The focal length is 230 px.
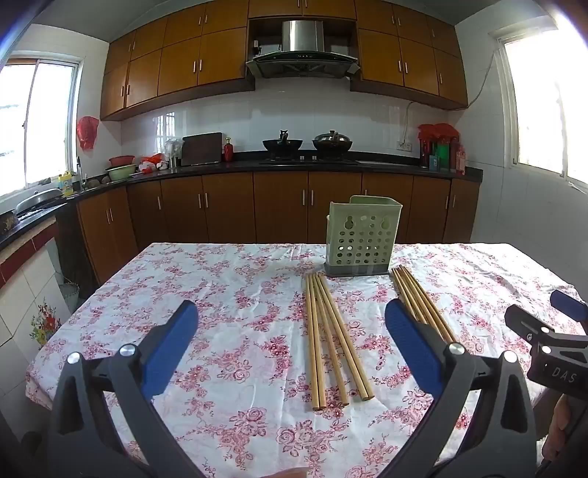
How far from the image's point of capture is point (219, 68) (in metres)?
1.35

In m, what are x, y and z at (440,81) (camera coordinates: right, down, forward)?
(1.314, -1.412, 1.302)

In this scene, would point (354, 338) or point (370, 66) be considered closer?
point (354, 338)

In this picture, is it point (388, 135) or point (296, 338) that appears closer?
point (296, 338)

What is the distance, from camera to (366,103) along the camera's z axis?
1766 mm

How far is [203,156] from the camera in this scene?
6.225 ft

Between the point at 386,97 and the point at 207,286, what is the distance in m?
2.25

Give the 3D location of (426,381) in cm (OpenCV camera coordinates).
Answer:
(5.2, 5.5, 6.3)

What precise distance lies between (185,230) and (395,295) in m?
1.65

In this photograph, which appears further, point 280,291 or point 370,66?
point 370,66

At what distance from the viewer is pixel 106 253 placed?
1.28 m

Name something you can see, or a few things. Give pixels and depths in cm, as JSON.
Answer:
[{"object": "pale green perforated utensil holder", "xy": [362, 237], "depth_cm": 39.1}, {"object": "kitchen counter", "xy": [294, 167], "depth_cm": 147.0}]

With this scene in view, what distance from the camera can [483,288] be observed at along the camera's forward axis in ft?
1.11

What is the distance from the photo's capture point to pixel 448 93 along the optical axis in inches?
52.66

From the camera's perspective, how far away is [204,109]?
5.926 feet

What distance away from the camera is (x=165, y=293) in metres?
0.35

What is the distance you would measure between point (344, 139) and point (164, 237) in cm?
165.0

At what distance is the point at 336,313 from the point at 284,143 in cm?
147.1
